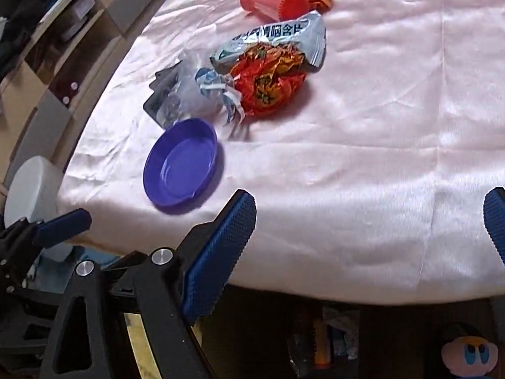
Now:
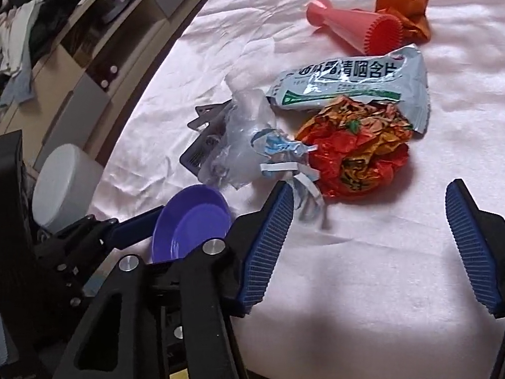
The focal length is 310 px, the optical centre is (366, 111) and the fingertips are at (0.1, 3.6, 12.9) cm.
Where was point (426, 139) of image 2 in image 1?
[321, 71]
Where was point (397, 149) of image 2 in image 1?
[292, 68]
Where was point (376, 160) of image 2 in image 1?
[278, 76]
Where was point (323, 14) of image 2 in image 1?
[252, 0]
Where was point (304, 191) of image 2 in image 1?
[231, 105]
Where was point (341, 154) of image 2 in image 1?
[254, 75]
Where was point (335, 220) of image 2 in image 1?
[254, 132]
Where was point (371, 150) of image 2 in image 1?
[274, 68]
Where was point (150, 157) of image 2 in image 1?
[117, 124]
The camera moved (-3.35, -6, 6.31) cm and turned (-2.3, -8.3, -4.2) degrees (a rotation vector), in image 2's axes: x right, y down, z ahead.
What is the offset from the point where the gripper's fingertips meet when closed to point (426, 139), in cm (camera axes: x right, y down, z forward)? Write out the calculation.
Match in image 1: (321, 71)
Lens distortion: small
With the camera's turn undone = (321, 71) rotated by (2.3, 8.3, 4.2) degrees = (370, 57)
Parallax in y = 57 - 139 = -82 px
Pixels from centre = 57 - 111 = -54 px
Depth = (focal length × move down - pixels from centre × move ahead) / parallax = (310 × (-6) - (-54) × 6.31) / (-82) = (-1860 - (-340.74)) / (-82) = -1519.26 / (-82) = 18.5 cm
Right of the camera = (x - centre x) × depth / focal length = (426 - 366) × 18.5 / 310 = 3.6 cm
Down from the camera = (y - centre y) × depth / focal length = (139 - 111) × 18.5 / 310 = 1.7 cm
Offset = (right, down, depth) - fingertips = (3.6, 1.7, 18.5) - (0.1, 3.6, 12.9) = (3.5, -1.9, 5.6) cm
Between the fingers? no
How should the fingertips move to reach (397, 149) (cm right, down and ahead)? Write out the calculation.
Match in image 1: (292, 68)
Lens distortion: small
With the camera's turn undone = (292, 68) rotated by (2.3, 8.3, 4.2) degrees = (342, 53)
Parallax in y = 53 - 149 = -96 px
Pixels from centre = 53 - 111 = -58 px
Depth = (focal length × move down - pixels from centre × move ahead) / parallax = (310 × (-6) - (-58) × 6.31) / (-96) = (-1860 - (-365.98)) / (-96) = -1494.02 / (-96) = 15.6 cm
Right of the camera = (x - centre x) × depth / focal length = (397 - 366) × 15.6 / 310 = 1.6 cm
Down from the camera = (y - centre y) × depth / focal length = (149 - 111) × 15.6 / 310 = 1.9 cm
Offset = (right, down, depth) - fingertips = (1.6, 1.9, 15.6) - (0.1, 3.6, 12.9) = (1.5, -1.7, 2.7) cm
Between the fingers? no
